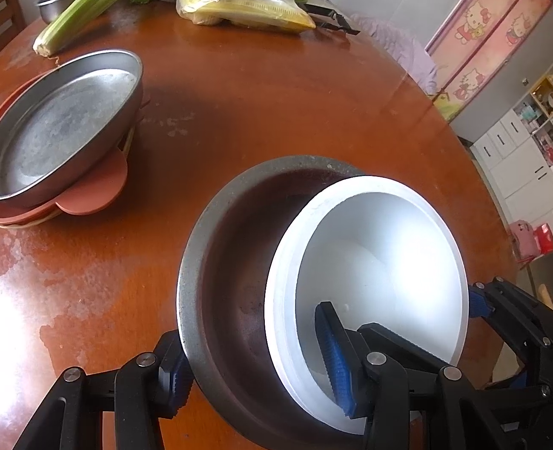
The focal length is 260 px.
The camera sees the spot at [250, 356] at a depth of 9.9 centimeters.
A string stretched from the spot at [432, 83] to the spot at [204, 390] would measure 144.0 centimeters.
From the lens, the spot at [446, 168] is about 30.7 centimeters away.
